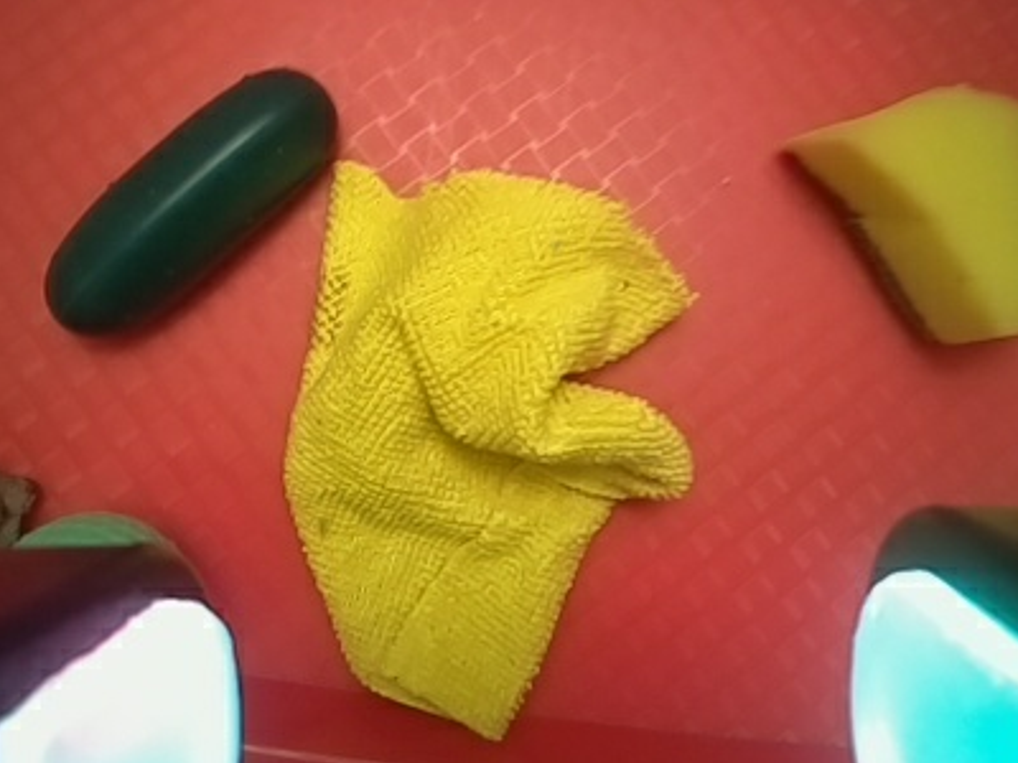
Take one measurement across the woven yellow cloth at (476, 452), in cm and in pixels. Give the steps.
Actual size ≈ 8.0 cm
Endpoints: (292, 420), (686, 489)
Apparent size = sqrt((686 - 292)^2 + (489 - 420)^2) = 400 px
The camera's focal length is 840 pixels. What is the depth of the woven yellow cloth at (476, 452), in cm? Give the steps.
Depth = focal length * actual size / apparent size = 840 * 8.0 / 400 = 16.8 cm
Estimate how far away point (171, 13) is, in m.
0.189
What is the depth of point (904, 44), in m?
0.201
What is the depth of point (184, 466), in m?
0.182
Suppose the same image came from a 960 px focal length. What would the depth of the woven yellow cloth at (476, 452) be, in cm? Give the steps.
Depth = focal length * actual size / apparent size = 960 * 8.0 / 400 = 19.2 cm
